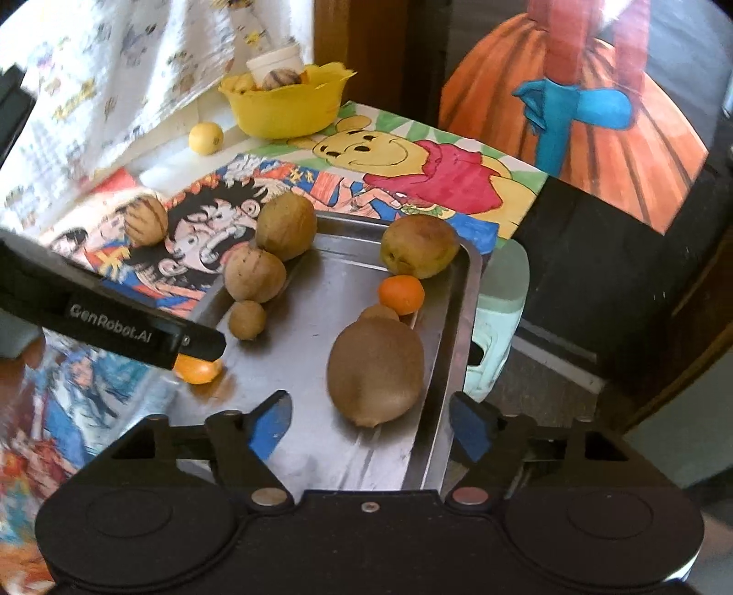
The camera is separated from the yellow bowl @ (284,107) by 0.40m.
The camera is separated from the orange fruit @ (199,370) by 0.20m.
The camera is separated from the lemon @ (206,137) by 0.42m.
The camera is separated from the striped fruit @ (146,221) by 0.28m.
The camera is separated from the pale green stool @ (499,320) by 0.66m.
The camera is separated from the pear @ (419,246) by 0.24m.
